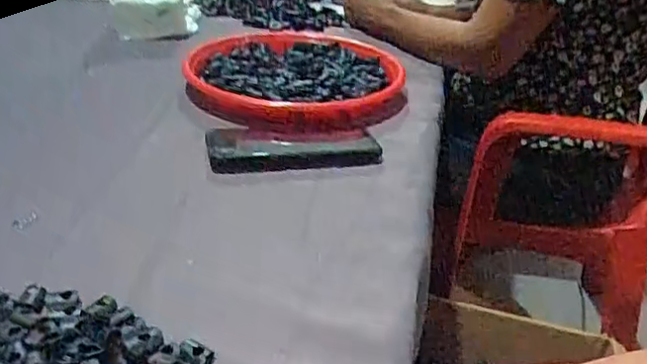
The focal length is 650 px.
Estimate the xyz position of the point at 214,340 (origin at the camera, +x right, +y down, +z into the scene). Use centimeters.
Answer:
(-6.6, 9.6, 39.4)

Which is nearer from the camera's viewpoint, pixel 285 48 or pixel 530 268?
pixel 285 48

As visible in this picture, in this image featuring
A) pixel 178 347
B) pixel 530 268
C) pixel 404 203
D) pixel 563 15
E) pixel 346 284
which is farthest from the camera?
pixel 530 268

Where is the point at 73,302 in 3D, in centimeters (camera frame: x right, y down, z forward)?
(-16.1, 7.7, 42.0)

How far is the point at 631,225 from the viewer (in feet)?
3.226

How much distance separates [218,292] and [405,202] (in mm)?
197

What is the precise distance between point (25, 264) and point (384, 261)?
1.201 feet

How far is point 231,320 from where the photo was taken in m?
0.412

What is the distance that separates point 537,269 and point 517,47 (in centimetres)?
64.4

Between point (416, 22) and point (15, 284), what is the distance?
0.601 metres

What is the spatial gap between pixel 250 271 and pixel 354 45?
1.525 ft

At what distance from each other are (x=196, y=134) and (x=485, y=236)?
527mm

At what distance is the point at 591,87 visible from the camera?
33.11 inches

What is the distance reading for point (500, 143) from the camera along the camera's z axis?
0.829 meters

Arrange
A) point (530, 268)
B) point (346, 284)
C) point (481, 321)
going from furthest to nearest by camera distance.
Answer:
1. point (530, 268)
2. point (481, 321)
3. point (346, 284)

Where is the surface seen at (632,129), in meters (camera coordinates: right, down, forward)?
(0.388, -0.066, 0.821)

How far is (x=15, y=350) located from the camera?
376mm

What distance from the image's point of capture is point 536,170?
87.8 cm

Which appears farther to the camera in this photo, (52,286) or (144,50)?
(144,50)

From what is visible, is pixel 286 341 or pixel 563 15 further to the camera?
pixel 563 15

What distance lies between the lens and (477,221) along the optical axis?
977mm

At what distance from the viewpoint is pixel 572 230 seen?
98.6cm

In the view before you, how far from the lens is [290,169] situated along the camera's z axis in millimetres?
595
